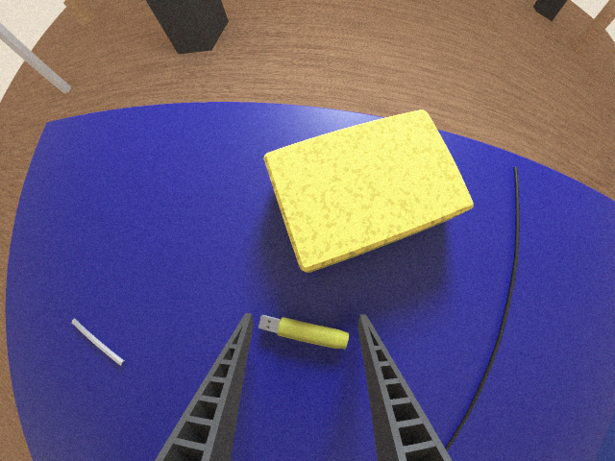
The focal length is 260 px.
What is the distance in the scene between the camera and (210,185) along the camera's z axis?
0.175 m

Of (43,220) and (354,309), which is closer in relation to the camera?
(354,309)

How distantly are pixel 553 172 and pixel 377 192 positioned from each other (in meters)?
0.203

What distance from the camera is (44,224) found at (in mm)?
181

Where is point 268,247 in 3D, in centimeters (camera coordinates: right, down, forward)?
(-2.5, 1.1, 16.5)

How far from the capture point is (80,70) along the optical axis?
3.822 ft

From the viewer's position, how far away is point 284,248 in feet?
0.539

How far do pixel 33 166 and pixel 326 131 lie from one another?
0.375m

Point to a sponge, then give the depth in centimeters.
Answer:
(365,187), 13.0 centimeters

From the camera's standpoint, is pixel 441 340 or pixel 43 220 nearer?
pixel 441 340

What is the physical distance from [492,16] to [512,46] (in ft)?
1.113

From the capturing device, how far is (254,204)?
17.1 centimetres

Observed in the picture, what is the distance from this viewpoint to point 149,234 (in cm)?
17.1

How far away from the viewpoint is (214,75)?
1.014 m

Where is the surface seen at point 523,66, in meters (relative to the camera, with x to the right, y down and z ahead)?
(1.317, -1.000, 0.977)

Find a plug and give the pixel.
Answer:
(305, 331)

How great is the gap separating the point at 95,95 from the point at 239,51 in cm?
97.3

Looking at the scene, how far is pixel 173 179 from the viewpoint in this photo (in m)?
0.178

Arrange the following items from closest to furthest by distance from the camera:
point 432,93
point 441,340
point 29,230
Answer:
point 441,340 < point 29,230 < point 432,93
